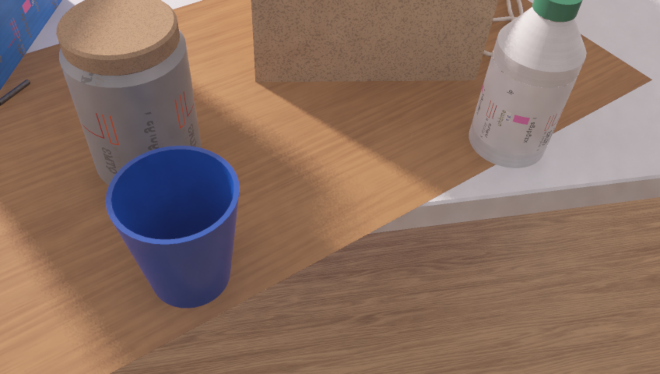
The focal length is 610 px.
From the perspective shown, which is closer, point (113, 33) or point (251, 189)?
point (113, 33)

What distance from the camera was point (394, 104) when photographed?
0.532 meters

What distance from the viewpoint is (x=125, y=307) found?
0.389 metres

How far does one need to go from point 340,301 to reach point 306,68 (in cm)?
83.9

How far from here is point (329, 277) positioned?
1.337 m

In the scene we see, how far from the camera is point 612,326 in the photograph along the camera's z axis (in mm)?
1290

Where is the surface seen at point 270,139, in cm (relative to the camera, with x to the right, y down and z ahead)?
(-4.8, -3.8, 49.6)

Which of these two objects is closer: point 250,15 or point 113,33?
point 113,33

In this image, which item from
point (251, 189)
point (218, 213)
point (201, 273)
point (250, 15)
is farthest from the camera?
point (250, 15)

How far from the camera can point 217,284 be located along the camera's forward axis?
0.383m

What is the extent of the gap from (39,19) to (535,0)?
0.440m

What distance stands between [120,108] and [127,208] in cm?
6.6

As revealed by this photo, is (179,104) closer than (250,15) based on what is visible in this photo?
Yes

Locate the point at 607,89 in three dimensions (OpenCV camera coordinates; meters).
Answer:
(0.254, -0.089, 0.561)

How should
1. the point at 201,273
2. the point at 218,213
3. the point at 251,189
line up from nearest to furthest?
the point at 201,273 < the point at 218,213 < the point at 251,189

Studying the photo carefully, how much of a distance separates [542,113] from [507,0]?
0.251 metres

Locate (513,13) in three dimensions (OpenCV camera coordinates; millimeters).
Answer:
(191, -180, 638)

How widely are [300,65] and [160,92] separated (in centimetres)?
17.3

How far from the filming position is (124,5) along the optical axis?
1.294ft

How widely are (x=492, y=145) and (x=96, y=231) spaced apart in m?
0.301

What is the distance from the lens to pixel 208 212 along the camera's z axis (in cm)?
39.8

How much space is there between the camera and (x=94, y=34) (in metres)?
0.372

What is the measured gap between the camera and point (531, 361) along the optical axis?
1228mm
